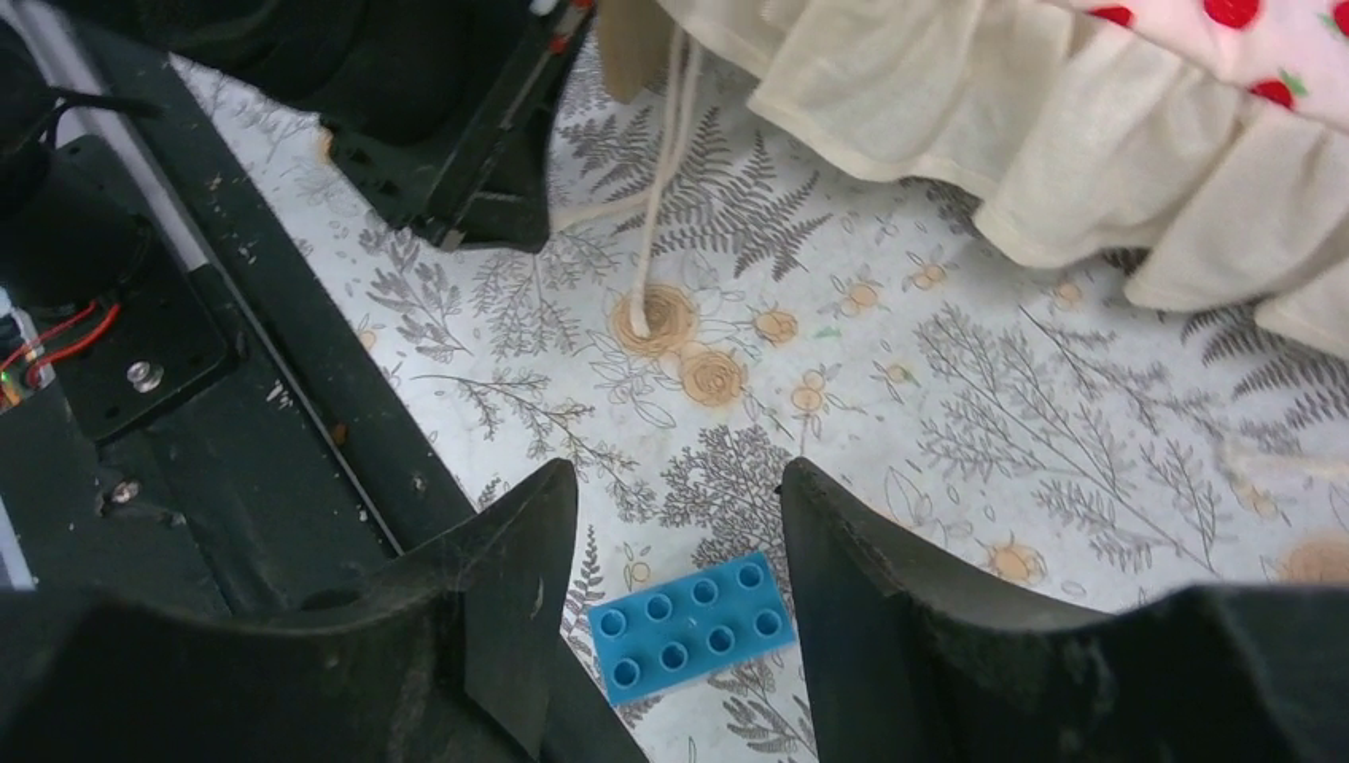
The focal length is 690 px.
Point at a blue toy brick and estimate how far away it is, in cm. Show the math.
Pixel: (705, 620)
Edge pixels: (673, 582), (704, 674)
Size in pixels = sqrt((704 - 673)**2 + (674 - 582)**2) = 97 px
Physical size ~ 3.1 cm
Depth = focal length * physical size / size in pixels = 690 * 3.1 / 97 = 22.1 cm
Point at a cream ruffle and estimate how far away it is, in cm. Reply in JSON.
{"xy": [999, 96], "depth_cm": 25.8}
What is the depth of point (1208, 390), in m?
0.291
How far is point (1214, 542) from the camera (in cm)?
26.4
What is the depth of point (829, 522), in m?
0.103
